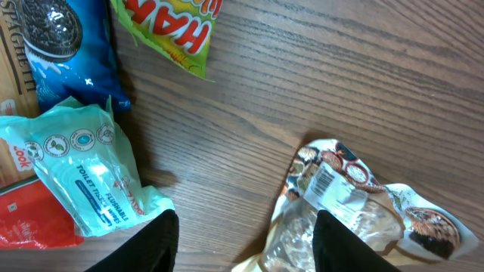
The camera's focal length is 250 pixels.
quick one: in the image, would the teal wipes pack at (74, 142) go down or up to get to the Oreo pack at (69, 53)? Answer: Up.
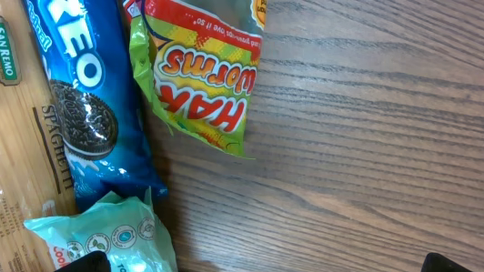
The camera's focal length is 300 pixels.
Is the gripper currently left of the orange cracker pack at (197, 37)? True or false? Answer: False.
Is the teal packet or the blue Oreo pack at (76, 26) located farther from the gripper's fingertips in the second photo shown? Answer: The blue Oreo pack.
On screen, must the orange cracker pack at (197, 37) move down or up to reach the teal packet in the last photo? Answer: Down.
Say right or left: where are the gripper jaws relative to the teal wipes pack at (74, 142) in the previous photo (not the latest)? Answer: Right.
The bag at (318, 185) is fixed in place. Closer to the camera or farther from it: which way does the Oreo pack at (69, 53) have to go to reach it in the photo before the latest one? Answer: Farther.
